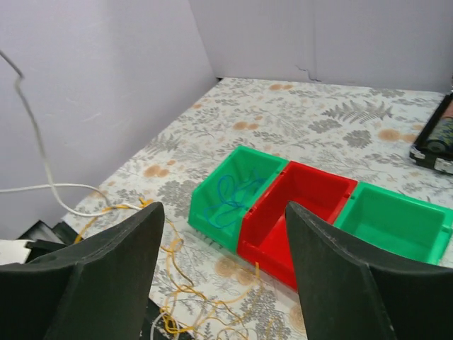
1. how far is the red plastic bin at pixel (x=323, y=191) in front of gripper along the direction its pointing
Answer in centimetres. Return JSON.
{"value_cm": 20}
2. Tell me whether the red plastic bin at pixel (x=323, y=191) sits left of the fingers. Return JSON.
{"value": false}
